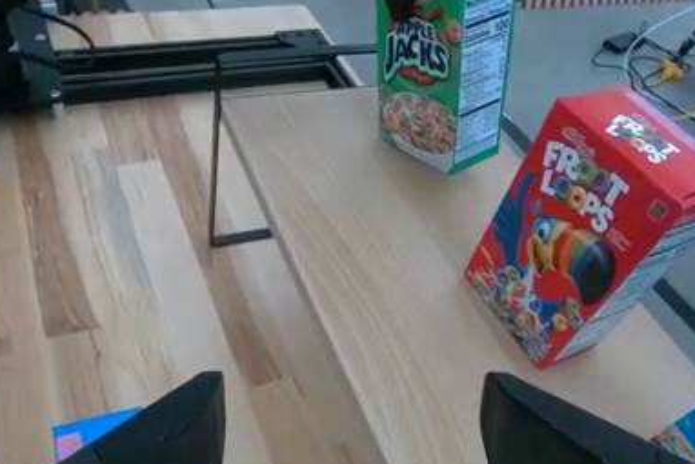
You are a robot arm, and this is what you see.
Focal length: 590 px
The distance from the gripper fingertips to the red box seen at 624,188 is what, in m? 0.184 meters
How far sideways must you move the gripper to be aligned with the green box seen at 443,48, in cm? 6.9 centimeters to the right
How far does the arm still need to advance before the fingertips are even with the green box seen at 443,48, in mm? 266 millimeters
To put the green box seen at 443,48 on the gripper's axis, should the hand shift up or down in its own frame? up
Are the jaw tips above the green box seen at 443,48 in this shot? no
